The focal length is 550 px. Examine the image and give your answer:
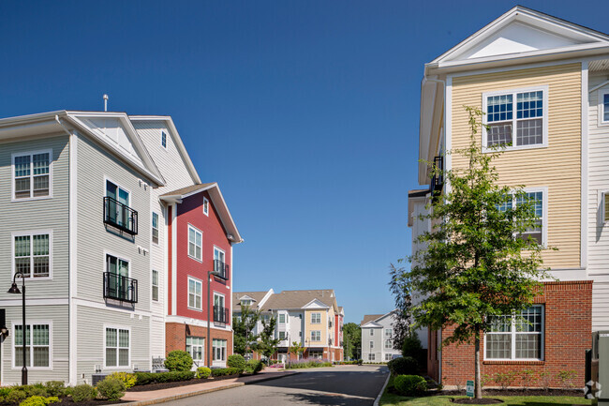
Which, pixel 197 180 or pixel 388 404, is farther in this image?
pixel 197 180

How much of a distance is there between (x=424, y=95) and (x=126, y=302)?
15.4m

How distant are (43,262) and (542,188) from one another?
699 inches

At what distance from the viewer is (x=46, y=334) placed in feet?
64.4

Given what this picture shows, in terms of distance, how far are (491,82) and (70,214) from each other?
51.7 ft

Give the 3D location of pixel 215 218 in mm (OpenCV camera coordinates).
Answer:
(-5930, 1004, 36875)

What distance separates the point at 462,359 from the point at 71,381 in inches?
527

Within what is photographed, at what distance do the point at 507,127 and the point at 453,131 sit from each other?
5.80 ft

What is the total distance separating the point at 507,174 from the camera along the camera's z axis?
18625 millimetres

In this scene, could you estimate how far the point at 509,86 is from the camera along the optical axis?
747 inches

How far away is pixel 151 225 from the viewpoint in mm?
26859

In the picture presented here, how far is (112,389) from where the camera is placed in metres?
16.9

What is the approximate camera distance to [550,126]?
723 inches

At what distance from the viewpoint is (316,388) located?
23.4 meters

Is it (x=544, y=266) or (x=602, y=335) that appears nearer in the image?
(x=602, y=335)

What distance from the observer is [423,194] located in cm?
3428

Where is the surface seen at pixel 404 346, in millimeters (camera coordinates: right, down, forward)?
(5310, 7628, 29297)

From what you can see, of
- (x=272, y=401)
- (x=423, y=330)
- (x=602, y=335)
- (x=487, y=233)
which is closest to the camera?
(x=602, y=335)

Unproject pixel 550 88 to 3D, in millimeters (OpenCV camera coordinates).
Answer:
(8272, -3844, 18516)

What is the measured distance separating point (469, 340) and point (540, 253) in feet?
15.8

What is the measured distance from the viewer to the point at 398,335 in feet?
125

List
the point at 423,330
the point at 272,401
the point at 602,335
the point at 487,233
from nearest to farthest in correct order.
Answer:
1. the point at 602,335
2. the point at 487,233
3. the point at 272,401
4. the point at 423,330
